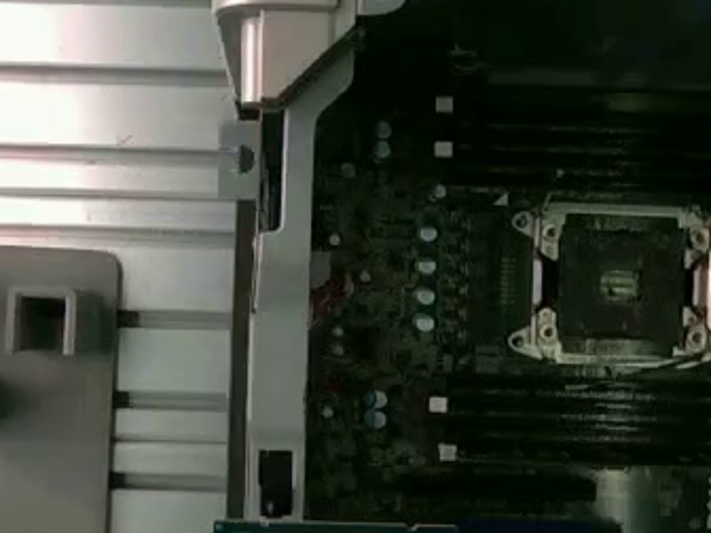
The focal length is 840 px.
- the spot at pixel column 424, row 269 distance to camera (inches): 15.3
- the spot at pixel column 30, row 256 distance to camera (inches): 15.6
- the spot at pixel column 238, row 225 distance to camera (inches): 15.5
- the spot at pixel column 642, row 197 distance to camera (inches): 15.9
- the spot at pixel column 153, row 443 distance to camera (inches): 15.8
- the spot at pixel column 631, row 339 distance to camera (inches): 15.8
